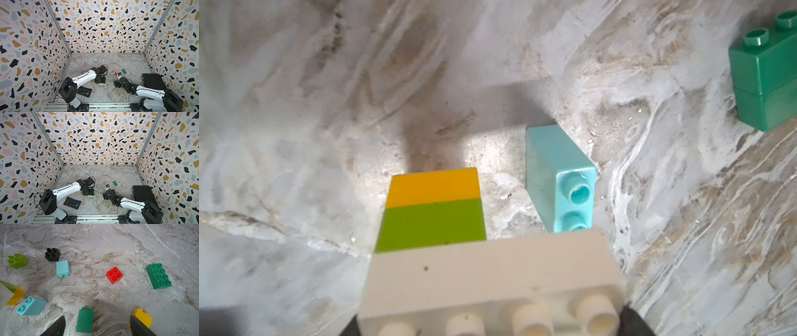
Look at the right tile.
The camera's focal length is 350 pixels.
Robot self-check: advance 1.5 centimeters in gripper direction; still short of the orange brick @ (x=435, y=187)?

Yes.

Robot self-check: advance 3 centimeters in gripper direction; still short of the lime brick @ (x=432, y=226)?

No.

need to line up on the white eight-stud lego brick @ (x=484, y=293), how much each way
Use cm. Roughly is fine. Number only. Positive means right and down.

[+0, -2]

Shift needed to aim at the lime brick @ (x=432, y=226), excluding any forward motion in cm? Roughly is fine. Number only. Use signs: + is right and down.

[-2, -2]

sideways + vertical offset from gripper axis to the orange brick @ (x=435, y=187)
Use cm. Roughly is fine. Number only. Use signs: + is right and down.

[-2, -2]

